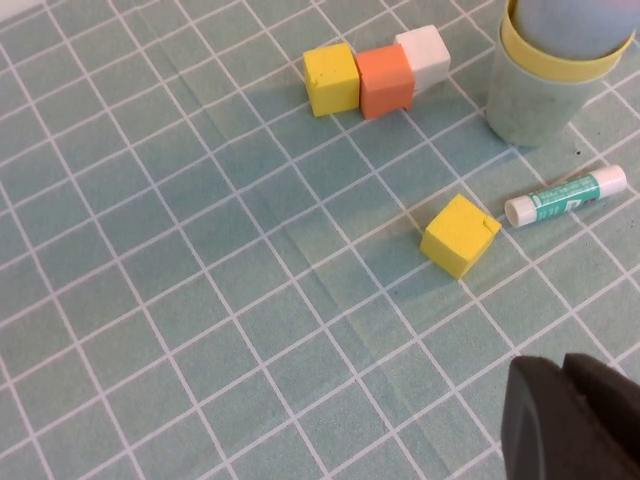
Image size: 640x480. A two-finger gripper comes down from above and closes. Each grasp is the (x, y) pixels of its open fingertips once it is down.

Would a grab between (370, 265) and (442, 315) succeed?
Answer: No

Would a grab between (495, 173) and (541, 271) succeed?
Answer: No

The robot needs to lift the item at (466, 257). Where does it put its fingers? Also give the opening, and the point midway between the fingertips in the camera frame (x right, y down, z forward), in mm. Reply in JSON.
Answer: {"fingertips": [[422, 217], [490, 270]], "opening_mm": 58, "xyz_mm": [91, -3, 413]}

